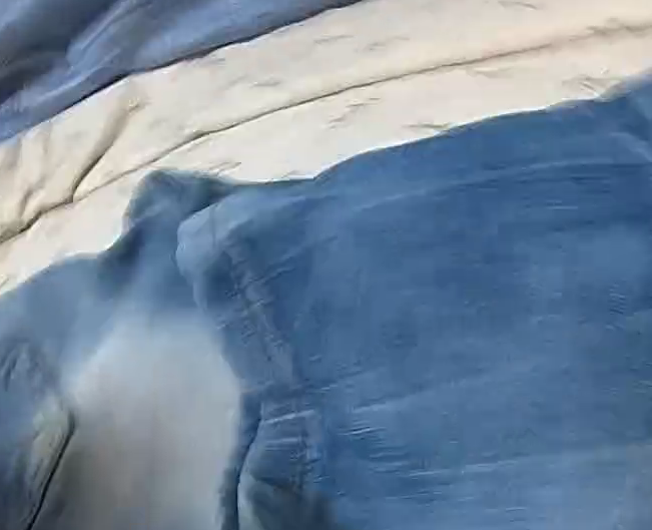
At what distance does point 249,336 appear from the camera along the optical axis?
0.149 metres

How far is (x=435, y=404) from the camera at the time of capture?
0.124m

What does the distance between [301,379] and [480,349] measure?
4.2cm

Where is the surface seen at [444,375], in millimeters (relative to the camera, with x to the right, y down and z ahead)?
(25, 22, 127)

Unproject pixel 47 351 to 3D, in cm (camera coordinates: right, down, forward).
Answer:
(-11.1, 3.0, 22.8)

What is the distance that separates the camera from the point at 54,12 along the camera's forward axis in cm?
41.9

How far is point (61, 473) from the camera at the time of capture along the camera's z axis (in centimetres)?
18.3

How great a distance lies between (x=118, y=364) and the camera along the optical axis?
0.206m

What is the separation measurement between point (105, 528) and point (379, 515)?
92mm

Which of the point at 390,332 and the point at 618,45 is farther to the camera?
the point at 618,45

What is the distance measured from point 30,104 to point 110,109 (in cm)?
10.3

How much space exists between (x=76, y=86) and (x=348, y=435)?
1.419ft

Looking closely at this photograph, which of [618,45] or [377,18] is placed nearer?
[618,45]

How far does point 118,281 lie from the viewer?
235mm

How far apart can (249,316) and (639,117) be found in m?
0.116

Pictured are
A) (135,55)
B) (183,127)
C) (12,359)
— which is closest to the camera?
(12,359)

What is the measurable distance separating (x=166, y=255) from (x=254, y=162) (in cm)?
7.8

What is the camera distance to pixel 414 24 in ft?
0.971

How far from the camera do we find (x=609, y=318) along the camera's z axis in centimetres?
11.8

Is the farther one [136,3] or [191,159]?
[136,3]

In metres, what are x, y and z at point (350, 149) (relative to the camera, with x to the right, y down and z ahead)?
(0.010, -0.048, 0.252)

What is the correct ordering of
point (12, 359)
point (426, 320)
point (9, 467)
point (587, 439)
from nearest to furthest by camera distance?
point (587, 439) → point (426, 320) → point (9, 467) → point (12, 359)

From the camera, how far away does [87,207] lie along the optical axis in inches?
15.56
